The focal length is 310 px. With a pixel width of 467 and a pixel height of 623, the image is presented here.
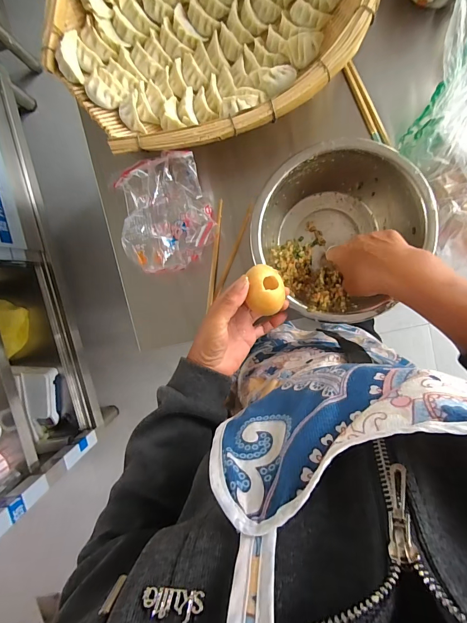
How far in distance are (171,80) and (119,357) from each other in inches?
45.58

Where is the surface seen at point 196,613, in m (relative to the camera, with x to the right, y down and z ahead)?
(-0.016, 0.129, 0.133)

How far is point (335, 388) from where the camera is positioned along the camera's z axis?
0.675ft

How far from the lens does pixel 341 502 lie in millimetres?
158

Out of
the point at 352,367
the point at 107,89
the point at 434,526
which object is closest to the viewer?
the point at 434,526

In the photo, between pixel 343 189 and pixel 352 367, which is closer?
pixel 352 367

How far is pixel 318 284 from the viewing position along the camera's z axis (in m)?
0.496

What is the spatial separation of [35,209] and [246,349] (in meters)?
1.127

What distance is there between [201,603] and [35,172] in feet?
4.635

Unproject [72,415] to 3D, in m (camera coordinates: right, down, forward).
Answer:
(-0.641, 0.414, 1.245)

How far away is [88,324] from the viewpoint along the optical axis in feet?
4.270

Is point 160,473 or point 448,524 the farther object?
point 160,473

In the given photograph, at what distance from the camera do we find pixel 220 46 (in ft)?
1.540

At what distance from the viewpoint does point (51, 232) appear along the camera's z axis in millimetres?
1194

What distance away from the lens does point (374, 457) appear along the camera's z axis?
0.161m

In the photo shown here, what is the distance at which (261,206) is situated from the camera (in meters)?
0.416

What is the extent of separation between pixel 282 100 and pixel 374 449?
0.412 metres

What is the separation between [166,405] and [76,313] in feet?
3.498

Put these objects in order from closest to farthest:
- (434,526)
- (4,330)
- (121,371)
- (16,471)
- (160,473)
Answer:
(434,526) → (160,473) → (16,471) → (4,330) → (121,371)

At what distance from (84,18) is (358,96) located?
0.417 meters

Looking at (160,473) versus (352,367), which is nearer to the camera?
(352,367)

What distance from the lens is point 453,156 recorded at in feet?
1.219

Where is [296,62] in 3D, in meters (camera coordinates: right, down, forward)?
(0.090, -0.355, 0.445)
